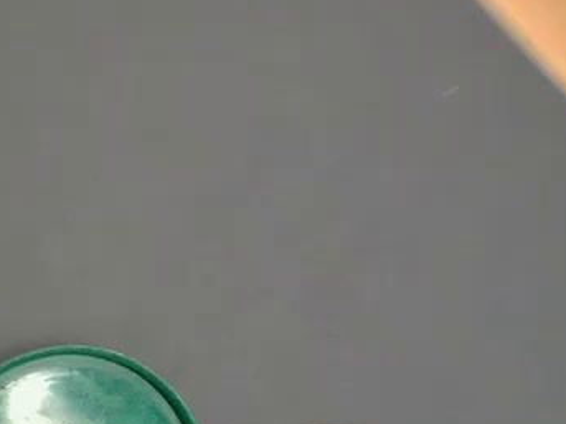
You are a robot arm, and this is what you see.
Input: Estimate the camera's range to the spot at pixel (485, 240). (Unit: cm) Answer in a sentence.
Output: The depth of the spot at pixel (485, 240) is 34.7 centimetres.
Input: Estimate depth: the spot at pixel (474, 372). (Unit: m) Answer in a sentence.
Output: From where the picture was taken, the spot at pixel (474, 372) is about 0.337 metres away.
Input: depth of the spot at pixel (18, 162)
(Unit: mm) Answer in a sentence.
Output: The estimated depth of the spot at pixel (18, 162) from the camera is 295 millimetres.
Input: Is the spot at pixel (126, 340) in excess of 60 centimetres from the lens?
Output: Nope
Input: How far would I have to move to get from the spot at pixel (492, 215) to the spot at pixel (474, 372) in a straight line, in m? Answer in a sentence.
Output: A straight line from the spot at pixel (492, 215) to the spot at pixel (474, 372) would be 0.054 metres long.
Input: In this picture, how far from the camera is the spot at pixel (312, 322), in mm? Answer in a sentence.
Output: From the lens, the spot at pixel (312, 322) is about 320 millimetres away.
